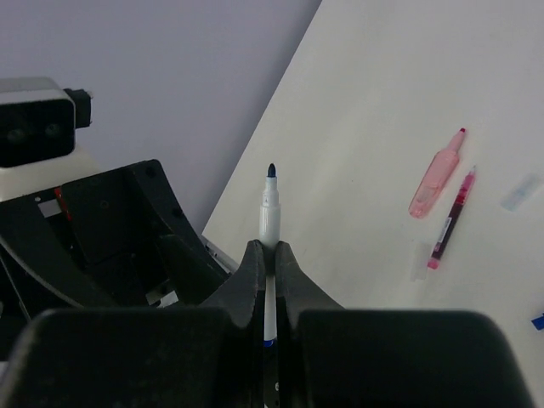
estimated depth of the spot at pixel [244, 59]: 69 cm
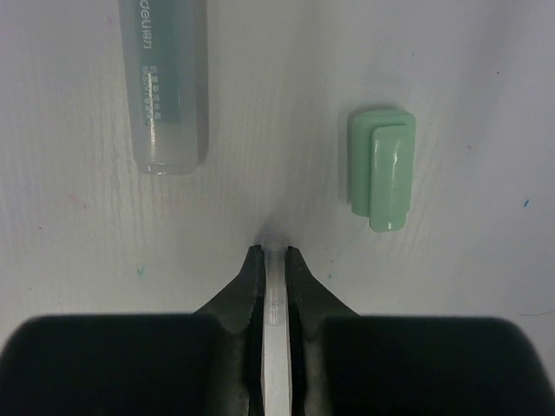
estimated depth of the spot at pixel [329, 221]: 15 cm
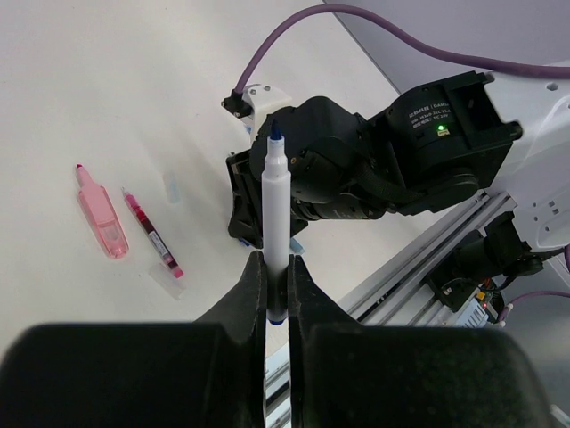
estimated depth of the spot at pixel [78, 141]: 40 cm
